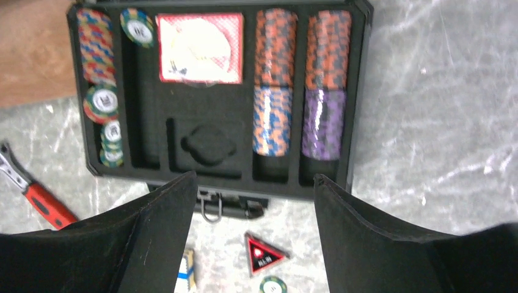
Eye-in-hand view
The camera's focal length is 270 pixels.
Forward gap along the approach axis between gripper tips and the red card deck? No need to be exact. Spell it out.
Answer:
one hundred sixty-three millimetres
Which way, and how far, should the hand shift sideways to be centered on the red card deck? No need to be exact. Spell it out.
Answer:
left by fifty-eight millimetres
